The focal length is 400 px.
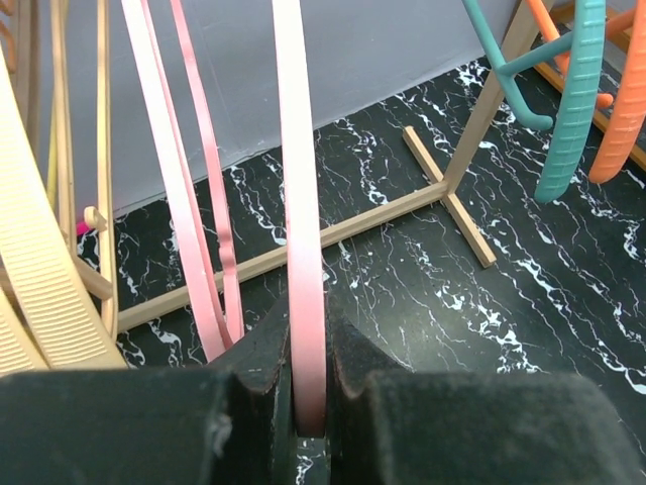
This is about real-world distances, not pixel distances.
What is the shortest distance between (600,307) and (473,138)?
31.3 cm

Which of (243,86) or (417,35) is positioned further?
(417,35)

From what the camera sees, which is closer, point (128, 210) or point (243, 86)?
point (243, 86)

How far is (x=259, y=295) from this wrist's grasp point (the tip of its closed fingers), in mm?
457

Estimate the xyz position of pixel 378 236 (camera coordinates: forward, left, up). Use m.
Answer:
(0.625, -0.098, 0.013)

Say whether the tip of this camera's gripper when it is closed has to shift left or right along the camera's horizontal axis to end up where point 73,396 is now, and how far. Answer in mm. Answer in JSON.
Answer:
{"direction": "left", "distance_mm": 18}

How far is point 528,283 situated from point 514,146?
0.250 m

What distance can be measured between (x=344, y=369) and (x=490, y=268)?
581mm

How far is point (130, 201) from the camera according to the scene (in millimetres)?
669

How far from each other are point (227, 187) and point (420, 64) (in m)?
0.416

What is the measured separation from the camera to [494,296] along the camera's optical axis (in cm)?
57.7

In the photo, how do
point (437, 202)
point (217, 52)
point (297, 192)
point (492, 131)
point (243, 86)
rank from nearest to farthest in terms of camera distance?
1. point (297, 192)
2. point (217, 52)
3. point (243, 86)
4. point (437, 202)
5. point (492, 131)

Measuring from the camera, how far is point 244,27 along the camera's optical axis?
0.520 meters

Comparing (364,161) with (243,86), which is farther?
(364,161)

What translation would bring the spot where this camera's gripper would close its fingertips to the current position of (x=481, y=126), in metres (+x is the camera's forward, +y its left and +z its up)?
(0.328, -0.204, 0.162)

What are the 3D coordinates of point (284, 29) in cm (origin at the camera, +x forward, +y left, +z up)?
(9.8, 0.8, 5.3)

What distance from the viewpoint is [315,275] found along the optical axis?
0.294ft

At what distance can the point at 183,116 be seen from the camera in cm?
59.0

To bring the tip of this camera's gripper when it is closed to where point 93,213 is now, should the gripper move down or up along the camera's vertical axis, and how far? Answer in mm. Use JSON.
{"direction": "up", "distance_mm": 33}

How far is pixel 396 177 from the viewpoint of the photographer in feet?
2.189

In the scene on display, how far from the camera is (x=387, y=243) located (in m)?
0.620

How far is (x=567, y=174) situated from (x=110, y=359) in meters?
0.197

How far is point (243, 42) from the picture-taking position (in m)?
0.537

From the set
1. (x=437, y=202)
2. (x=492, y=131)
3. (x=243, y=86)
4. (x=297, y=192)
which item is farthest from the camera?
(x=492, y=131)

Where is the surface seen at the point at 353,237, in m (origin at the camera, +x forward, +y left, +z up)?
(0.626, -0.060, 0.011)

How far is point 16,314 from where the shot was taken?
0.440 feet

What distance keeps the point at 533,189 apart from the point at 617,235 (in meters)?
0.140
